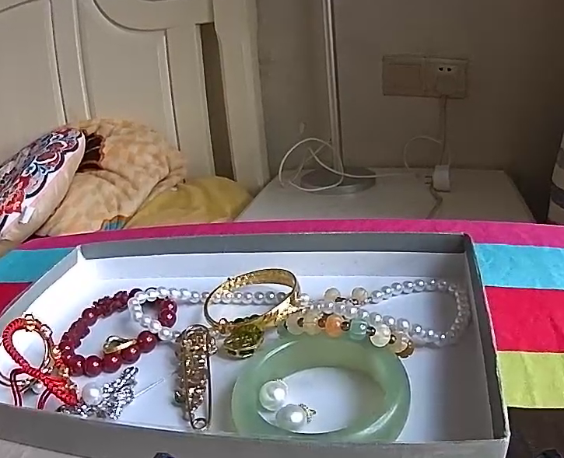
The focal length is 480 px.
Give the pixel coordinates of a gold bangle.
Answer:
[255, 295]

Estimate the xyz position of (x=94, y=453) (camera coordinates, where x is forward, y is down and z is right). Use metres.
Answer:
(0.192, 0.097, -0.090)

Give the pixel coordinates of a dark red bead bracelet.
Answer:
[106,335]

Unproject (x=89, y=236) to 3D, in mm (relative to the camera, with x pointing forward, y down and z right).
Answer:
(468, 0, -198)

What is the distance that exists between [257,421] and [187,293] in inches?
5.32

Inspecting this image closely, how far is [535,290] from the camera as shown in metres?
0.277

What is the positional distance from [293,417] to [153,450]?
0.063 meters

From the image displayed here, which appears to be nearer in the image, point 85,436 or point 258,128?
point 85,436

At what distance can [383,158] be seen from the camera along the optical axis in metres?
1.039

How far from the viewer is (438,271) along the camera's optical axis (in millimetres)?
292

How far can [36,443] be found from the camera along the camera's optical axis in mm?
203

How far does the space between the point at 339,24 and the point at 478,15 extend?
287mm

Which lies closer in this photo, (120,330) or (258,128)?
(120,330)

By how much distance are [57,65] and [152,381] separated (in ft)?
3.685

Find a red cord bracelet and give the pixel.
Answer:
(23,344)

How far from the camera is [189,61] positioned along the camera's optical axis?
3.354 ft

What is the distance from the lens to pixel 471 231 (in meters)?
0.363

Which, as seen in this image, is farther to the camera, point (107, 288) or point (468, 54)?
point (468, 54)

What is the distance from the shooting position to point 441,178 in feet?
2.803

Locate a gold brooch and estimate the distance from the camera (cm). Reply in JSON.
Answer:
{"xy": [192, 375], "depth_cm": 23.3}

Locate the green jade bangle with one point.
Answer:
[320, 386]

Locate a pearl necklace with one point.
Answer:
(432, 308)

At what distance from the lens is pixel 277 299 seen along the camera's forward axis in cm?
29.0
